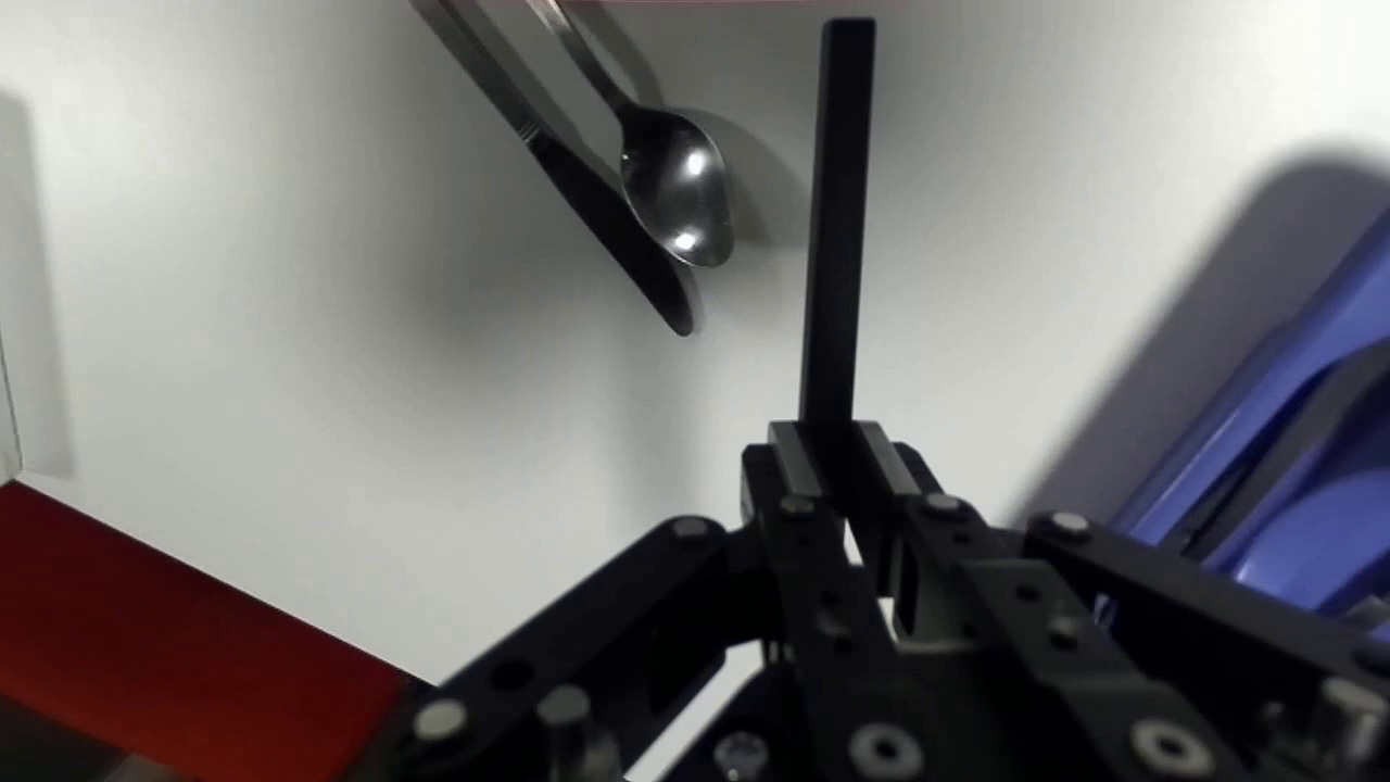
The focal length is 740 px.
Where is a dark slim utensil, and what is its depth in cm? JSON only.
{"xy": [839, 218], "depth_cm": 15.6}
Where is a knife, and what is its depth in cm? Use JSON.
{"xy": [613, 222], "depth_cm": 29.6}
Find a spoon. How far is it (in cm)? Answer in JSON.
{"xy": [672, 184], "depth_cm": 26.9}
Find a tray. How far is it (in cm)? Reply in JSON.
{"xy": [1227, 433], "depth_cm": 23.6}
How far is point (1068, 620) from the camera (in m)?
0.090
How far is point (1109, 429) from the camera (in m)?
0.286
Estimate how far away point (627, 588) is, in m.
0.106
